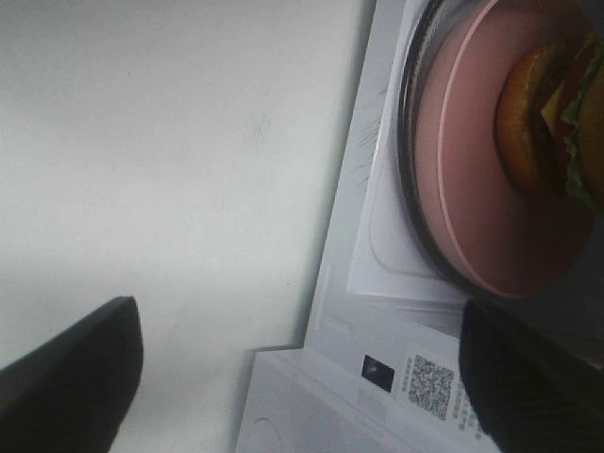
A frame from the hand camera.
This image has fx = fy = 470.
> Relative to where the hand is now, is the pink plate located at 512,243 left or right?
To reach the pink plate located at 512,243, the hand has to go right.
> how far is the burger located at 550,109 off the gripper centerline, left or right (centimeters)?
Seen from the wrist camera, the burger located at 550,109 is offset from the fingertips by 15.1 cm right.
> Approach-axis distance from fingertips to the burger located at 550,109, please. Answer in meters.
Measured along the approach axis, the fingertips are short of the burger located at 550,109 by 0.181 m.
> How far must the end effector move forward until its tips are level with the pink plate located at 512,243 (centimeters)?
Depth-wise, along the approach, the pink plate located at 512,243 lies in front of the fingers by 19.9 cm.
